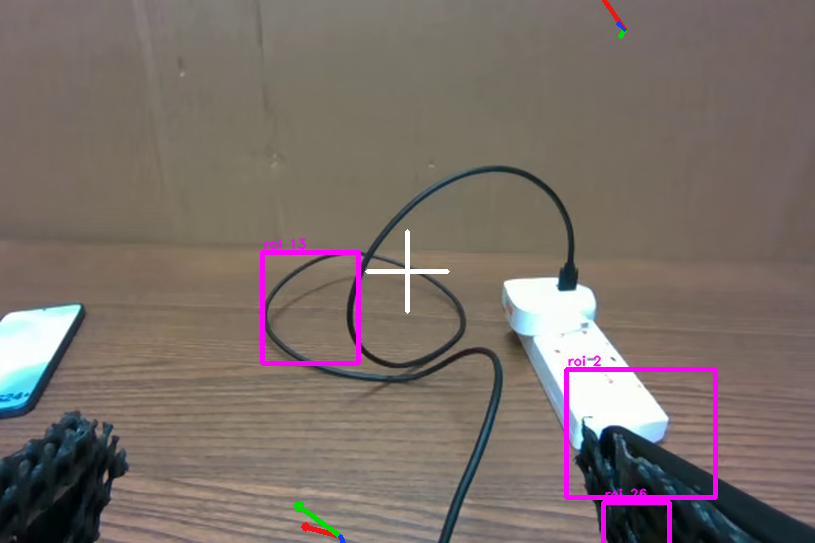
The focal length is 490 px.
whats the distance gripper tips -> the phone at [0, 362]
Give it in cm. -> 43.9 centimetres
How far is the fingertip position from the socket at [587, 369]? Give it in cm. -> 31.8 centimetres
